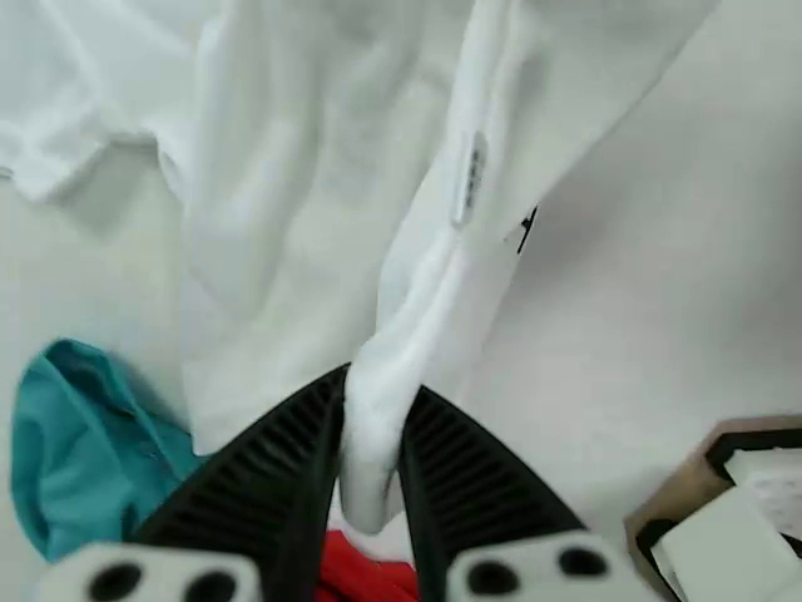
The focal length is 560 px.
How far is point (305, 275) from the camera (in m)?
0.228
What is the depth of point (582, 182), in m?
0.209
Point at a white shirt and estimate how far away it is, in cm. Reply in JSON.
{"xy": [315, 213], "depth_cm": 21.9}
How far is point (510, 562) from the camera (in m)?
0.075
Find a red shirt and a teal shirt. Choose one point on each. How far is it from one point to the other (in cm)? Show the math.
Red shirt: pixel (357, 571), depth ≈ 26.6 cm
Teal shirt: pixel (75, 439), depth ≈ 25.0 cm
Offset across the image ≈ 13.9 cm
Depth offset = 26.6 − 25.0 = 1.6 cm
Distance = √(offset across the image² + depth offset²) = √(13.9² + 1.6²) = 14.0 cm
